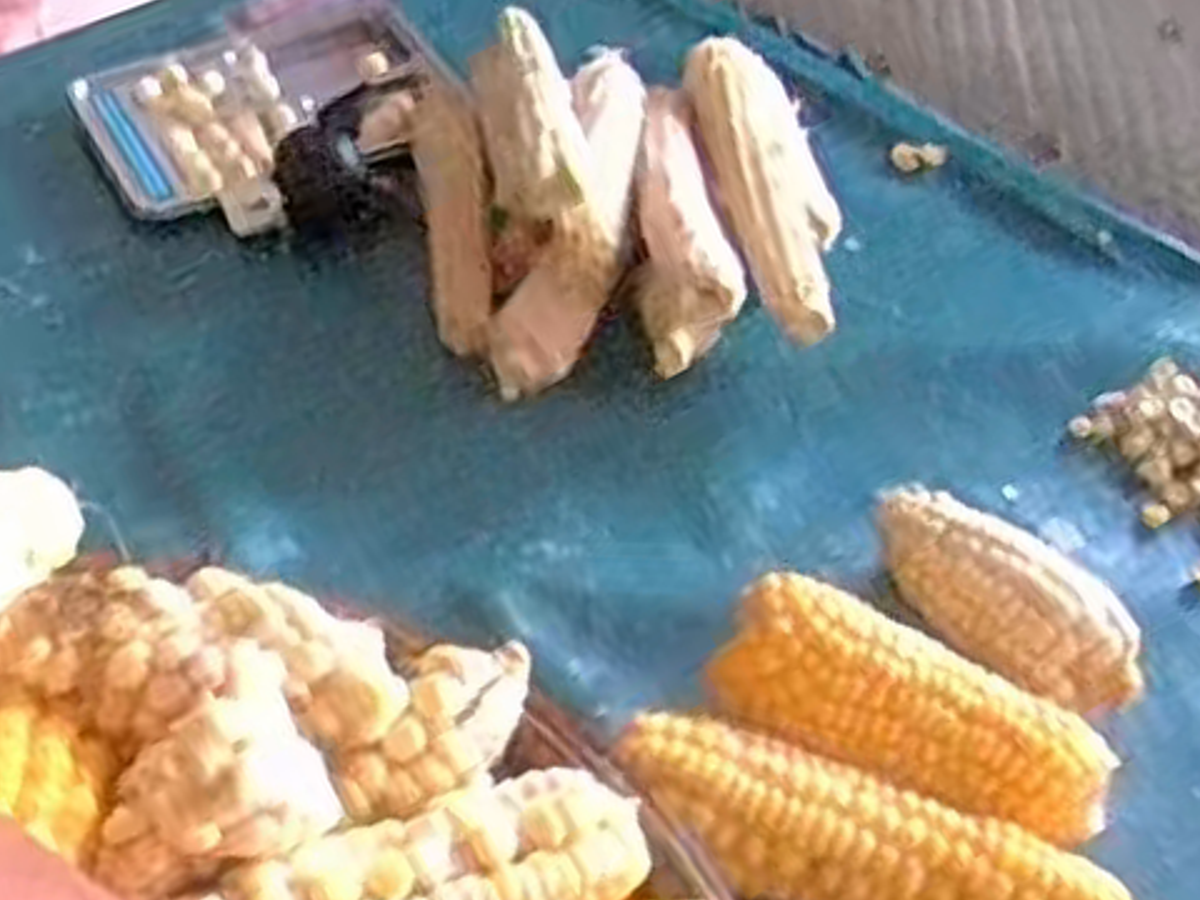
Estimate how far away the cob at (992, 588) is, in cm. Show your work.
Edges: (876, 526), (1144, 679)
Physical size ≈ 10.2 cm
Size in pixels = √((1144 - 876)² + (679 - 526)²) = 309 px
Focal length ≈ 1610 px
Distance = focal length · physical size / size in pixels = 1610 · 10.2 / 309 = 53.1 cm
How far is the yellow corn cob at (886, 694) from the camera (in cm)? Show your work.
Edges: (732, 632), (1111, 785)
Physical size ≈ 12.4 cm
Size in pixels = √((1111 - 732)² + (785 - 632)²) = 409 px
Distance = focal length · physical size / size in pixels = 1610 · 12.4 / 409 = 48.8 cm
